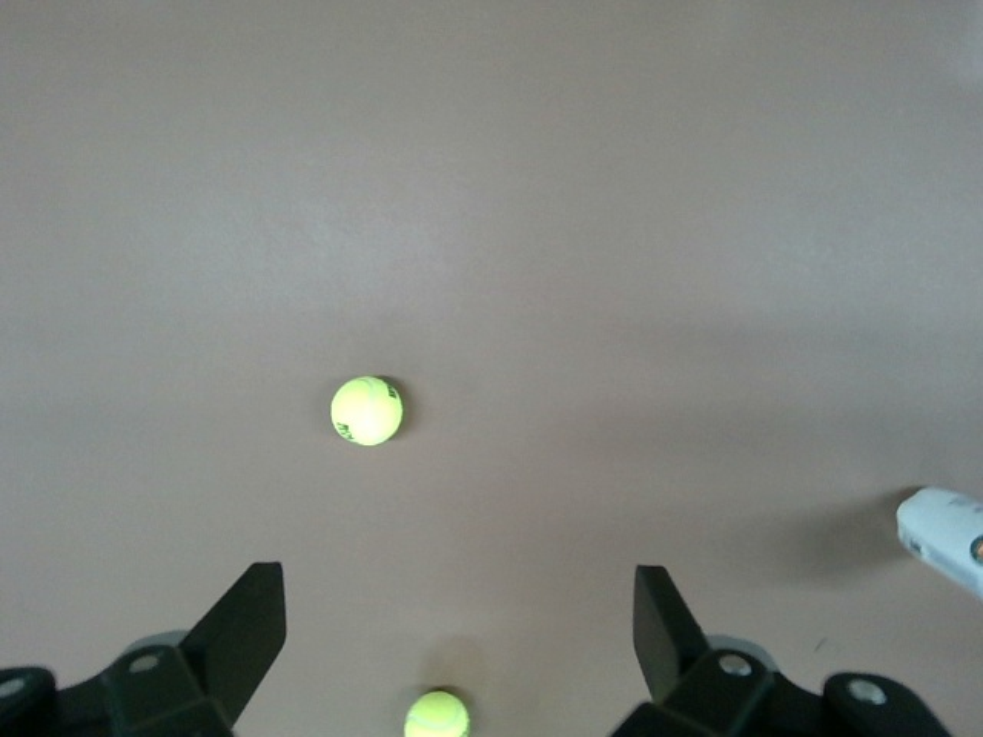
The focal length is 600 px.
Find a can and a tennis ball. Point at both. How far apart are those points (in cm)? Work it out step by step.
Can: pixel (945, 538), depth ≈ 52.9 cm
Tennis ball: pixel (366, 410), depth ≈ 57.0 cm
Difference across the image ≈ 53.9 cm
Depth difference = 57.0 - 52.9 = 4.1 cm
Distance = √(difference across the image² + depth difference²) = √(53.9² + 4.1²) = 54.1 cm
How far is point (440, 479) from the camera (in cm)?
63.2
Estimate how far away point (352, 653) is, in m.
0.67
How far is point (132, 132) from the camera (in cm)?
59.2
